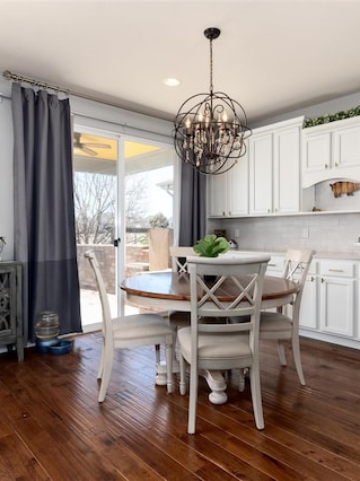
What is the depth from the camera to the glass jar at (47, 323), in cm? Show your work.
Opposite edges: (47, 310), (47, 339)
Real size across the line of sight: about 28.3 cm
Apparent size = 339 - 310 = 29 px
Focal length: about 370 px
Depth = focal length * real size / apparent size = 370 * 28.3 / 29 = 361.1 cm
